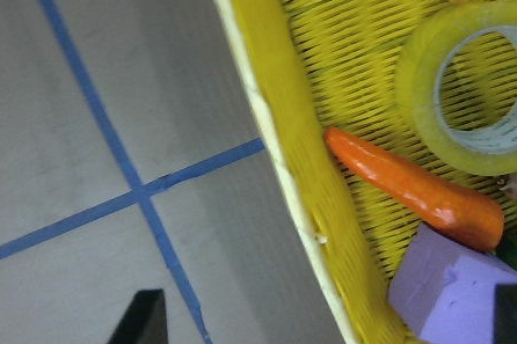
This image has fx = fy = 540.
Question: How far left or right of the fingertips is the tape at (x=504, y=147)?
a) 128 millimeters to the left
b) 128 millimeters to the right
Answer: b)

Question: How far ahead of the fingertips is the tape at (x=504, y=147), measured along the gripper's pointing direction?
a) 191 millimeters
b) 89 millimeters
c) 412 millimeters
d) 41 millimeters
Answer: a)

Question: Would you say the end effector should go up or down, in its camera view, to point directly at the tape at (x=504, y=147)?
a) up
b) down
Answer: a)

